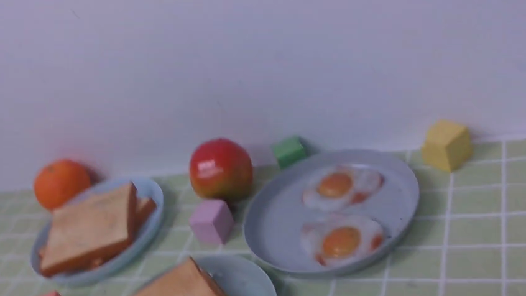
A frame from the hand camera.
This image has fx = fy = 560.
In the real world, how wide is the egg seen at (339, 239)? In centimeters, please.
I'd say 7.8 cm.
